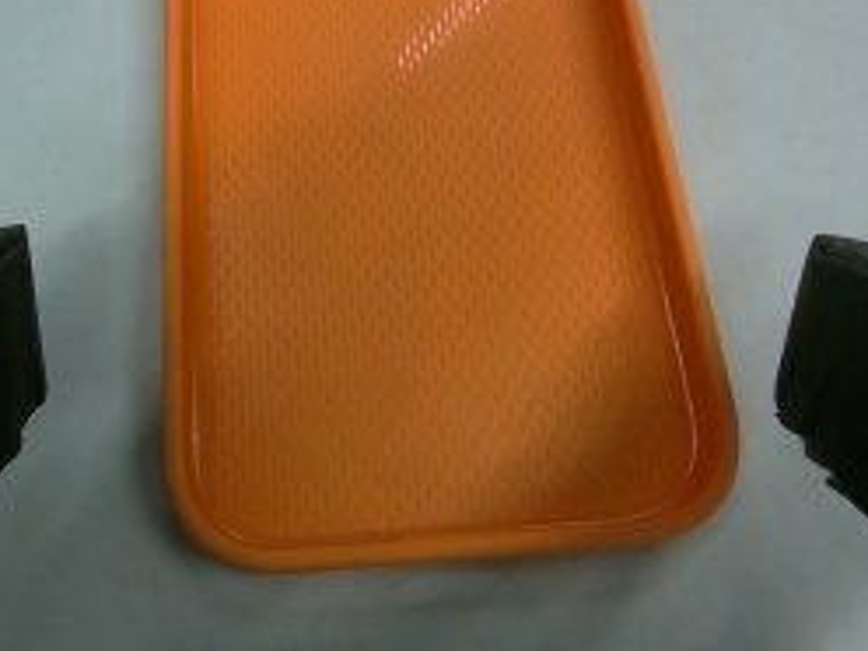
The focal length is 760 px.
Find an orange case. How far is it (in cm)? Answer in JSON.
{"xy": [449, 397], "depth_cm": 11.0}
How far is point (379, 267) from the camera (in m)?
0.12
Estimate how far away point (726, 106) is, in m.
0.13
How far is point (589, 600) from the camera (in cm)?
10.1
